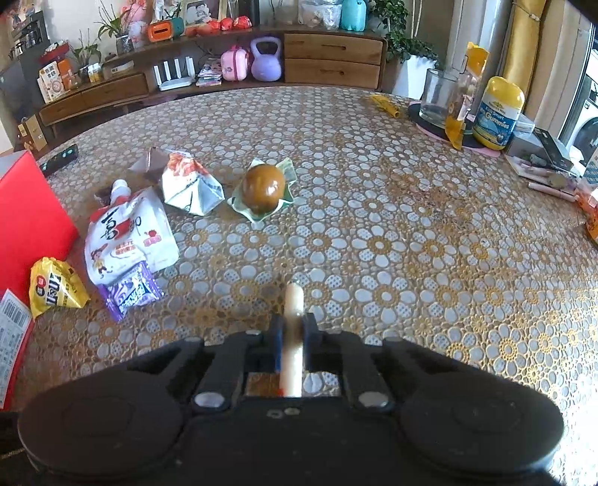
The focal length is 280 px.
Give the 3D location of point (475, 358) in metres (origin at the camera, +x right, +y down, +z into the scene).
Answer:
(0.125, 0.071, 0.151)

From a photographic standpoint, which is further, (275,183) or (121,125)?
(121,125)

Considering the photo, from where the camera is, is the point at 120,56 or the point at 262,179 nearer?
the point at 262,179

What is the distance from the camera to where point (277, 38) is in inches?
44.39

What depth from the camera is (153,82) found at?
133.8cm

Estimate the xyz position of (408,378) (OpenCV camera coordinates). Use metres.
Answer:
(0.030, 0.032, 0.064)

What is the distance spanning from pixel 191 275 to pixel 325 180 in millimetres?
152

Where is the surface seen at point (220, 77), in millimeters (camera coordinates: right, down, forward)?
(-405, -999, 1308)

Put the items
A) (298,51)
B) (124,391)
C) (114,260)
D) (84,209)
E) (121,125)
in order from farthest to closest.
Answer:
1. (298,51)
2. (121,125)
3. (84,209)
4. (114,260)
5. (124,391)

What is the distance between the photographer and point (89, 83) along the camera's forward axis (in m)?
1.28

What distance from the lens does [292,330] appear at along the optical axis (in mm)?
132

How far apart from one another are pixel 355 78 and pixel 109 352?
153.6 centimetres

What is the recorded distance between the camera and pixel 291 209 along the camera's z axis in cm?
23.6

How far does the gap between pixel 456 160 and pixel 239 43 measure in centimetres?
151.3

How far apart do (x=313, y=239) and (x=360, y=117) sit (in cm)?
24.0

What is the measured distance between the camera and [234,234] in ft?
0.72

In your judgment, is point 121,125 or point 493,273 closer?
point 493,273

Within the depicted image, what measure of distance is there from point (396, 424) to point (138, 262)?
0.612ft

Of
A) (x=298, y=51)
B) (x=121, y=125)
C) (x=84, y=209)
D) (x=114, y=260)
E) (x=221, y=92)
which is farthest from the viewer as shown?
(x=298, y=51)

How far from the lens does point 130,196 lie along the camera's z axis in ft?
0.68

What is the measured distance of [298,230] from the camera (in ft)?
0.73

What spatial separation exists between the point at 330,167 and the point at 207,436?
266mm

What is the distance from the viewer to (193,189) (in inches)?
7.89
